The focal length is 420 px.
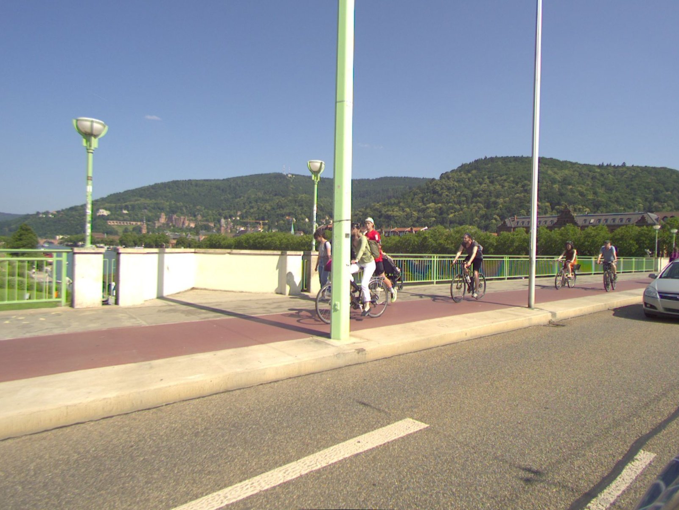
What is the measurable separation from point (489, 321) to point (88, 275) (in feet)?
25.1

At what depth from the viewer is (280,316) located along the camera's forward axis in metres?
7.75

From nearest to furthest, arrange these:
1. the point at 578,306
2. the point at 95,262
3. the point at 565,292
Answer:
the point at 95,262 → the point at 578,306 → the point at 565,292

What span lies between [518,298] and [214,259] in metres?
8.30

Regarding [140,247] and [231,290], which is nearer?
[140,247]

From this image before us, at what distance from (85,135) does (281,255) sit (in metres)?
4.95

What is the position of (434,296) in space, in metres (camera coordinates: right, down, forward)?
(2.57, 1.07, 11.32)

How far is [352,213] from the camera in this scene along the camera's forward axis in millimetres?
6265

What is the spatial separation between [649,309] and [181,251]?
1173 centimetres

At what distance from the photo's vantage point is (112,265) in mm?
8251

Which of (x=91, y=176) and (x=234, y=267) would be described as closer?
(x=91, y=176)

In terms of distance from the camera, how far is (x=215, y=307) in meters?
8.50

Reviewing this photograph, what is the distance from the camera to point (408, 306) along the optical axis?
30.7 feet

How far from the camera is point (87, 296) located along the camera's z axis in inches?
319

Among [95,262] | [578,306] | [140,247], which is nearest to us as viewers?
[95,262]

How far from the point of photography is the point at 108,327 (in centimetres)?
642

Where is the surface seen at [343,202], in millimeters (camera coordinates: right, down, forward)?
(61, -739, 6215)

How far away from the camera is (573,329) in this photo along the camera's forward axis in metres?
8.31

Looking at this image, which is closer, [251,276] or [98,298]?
[98,298]

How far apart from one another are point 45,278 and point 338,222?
569cm

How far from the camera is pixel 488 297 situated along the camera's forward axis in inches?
452

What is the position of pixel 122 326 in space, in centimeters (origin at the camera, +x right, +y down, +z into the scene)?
(-331, 105, 649)

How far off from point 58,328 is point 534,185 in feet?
32.5
